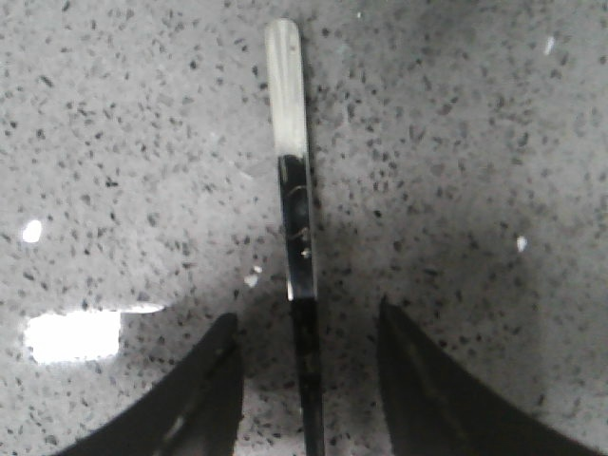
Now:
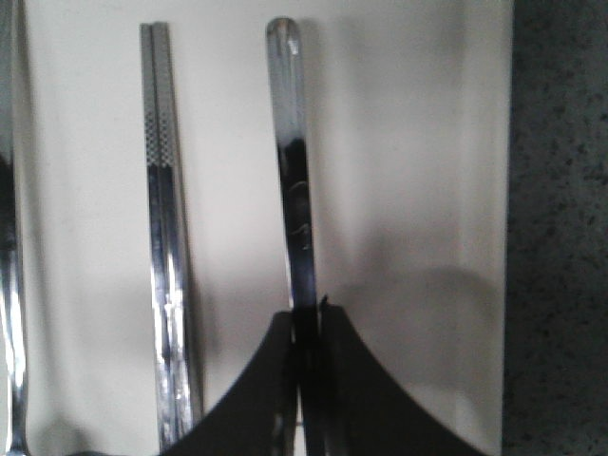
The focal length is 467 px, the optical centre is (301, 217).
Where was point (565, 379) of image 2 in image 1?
out of view
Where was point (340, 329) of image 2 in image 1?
on the gripper
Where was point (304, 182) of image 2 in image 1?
moved
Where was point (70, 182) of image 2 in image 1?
out of view
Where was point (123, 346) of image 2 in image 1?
out of view
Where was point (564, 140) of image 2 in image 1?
out of view
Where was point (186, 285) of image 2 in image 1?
out of view
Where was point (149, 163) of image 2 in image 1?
out of view
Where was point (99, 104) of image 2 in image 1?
out of view
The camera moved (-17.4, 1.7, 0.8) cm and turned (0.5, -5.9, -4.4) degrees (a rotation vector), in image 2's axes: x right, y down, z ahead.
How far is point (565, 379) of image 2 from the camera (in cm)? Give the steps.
Match in image 1: out of view, so can't triangulate
Depth by eye ≈ 13.0 cm
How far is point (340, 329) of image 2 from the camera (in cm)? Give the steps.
Match in image 1: it moves with the camera, so can't triangulate
Depth by eye ≈ 10.0 cm
